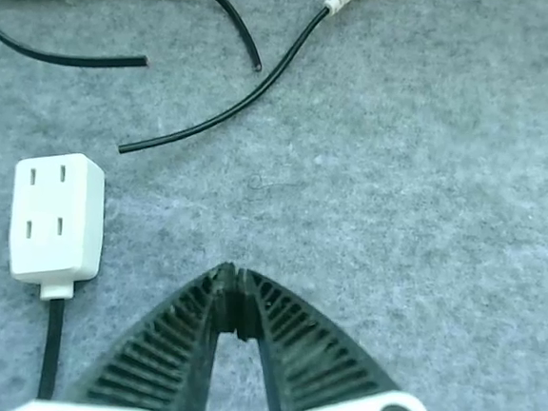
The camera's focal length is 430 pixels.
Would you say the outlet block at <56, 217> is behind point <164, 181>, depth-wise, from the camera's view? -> no
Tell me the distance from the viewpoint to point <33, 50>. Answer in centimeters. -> I'd estimate 17.8 cm.
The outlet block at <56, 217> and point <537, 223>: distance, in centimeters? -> Just about 19.4 cm.
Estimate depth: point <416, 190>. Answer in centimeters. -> I'd say 18.8 cm.
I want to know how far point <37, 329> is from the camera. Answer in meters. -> I'd estimate 0.166 m.
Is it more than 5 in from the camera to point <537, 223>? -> yes
